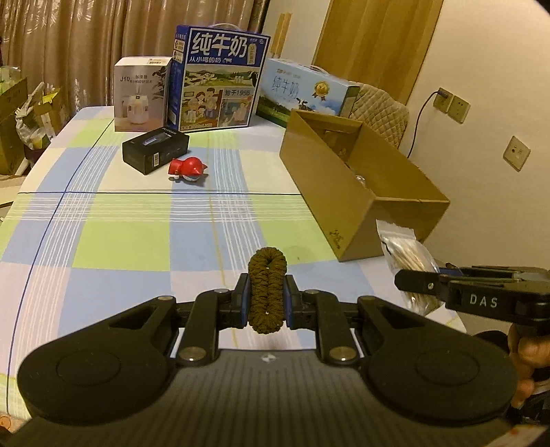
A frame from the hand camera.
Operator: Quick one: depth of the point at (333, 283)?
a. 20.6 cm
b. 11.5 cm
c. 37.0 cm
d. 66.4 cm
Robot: c
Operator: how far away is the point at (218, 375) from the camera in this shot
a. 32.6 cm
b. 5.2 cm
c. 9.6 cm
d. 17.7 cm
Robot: b
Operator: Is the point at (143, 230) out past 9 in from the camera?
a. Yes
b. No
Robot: a
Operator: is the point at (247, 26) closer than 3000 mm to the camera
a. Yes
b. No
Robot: a
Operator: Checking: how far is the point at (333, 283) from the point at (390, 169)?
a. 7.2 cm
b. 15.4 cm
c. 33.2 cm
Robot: c
